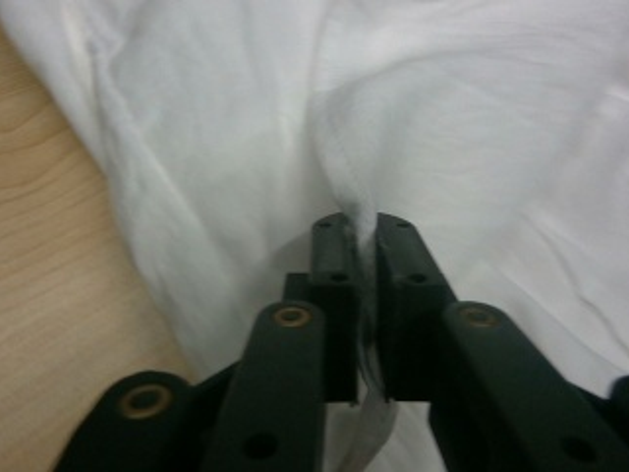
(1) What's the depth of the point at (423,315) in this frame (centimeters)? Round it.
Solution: Estimated at 8 cm.
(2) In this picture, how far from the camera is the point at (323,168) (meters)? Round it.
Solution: That's 0.14 m.
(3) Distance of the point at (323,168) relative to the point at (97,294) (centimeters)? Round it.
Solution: 8 cm or so.
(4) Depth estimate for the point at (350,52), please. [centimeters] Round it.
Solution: Depth: 18 cm.
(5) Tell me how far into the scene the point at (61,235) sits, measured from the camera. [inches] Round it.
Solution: Estimated at 5 in.
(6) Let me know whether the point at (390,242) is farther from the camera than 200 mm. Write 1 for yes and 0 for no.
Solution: 0
